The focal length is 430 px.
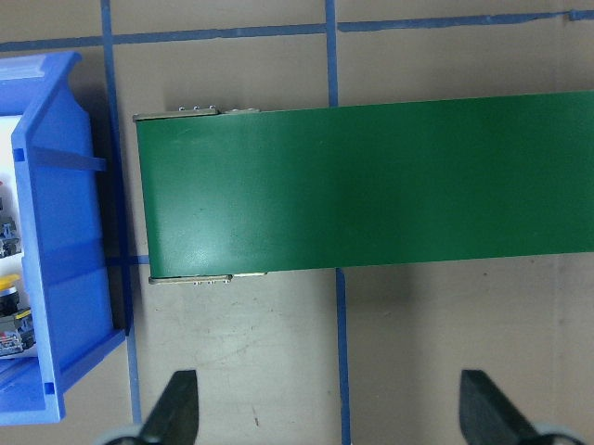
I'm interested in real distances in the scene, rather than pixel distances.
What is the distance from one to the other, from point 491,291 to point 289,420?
27.2 centimetres

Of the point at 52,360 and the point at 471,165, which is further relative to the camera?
the point at 471,165

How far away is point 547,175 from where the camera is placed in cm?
40.2

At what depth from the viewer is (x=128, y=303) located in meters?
0.486

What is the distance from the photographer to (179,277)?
16.30 inches

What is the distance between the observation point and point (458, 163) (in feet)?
1.319

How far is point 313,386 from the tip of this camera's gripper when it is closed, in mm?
354

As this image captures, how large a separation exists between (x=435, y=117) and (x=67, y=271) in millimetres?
370

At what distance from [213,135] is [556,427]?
49.8cm

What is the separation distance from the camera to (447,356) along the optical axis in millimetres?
486

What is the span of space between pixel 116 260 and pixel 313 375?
0.256m

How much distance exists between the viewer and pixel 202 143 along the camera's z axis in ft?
1.318

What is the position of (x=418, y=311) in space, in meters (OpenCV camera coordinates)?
(0.133, 0.097, 0.482)

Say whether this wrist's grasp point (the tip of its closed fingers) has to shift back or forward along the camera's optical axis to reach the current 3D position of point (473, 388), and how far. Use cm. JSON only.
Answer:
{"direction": "back", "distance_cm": 2.6}

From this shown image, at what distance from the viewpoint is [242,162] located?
40.3cm

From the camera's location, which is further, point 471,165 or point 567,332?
point 567,332

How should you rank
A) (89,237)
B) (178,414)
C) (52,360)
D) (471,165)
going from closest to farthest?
(178,414)
(52,360)
(471,165)
(89,237)

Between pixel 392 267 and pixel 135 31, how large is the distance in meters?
0.379

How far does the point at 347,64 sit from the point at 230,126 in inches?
6.05

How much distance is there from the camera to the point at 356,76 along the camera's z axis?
0.462m

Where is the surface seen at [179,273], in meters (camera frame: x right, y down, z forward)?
(-0.115, 0.048, 0.412)

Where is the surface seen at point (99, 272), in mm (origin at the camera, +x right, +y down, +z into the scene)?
(-215, 52, 464)

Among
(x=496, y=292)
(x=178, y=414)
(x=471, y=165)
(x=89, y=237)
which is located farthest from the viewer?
(x=496, y=292)

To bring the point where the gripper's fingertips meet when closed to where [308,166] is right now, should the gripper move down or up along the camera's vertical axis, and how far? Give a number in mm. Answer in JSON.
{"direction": "up", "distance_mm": 112}

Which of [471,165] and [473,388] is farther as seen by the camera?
[471,165]

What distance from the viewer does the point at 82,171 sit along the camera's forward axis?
434 millimetres

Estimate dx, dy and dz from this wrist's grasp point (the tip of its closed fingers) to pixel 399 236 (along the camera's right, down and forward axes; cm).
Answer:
(8.2, -4.6, 24.7)
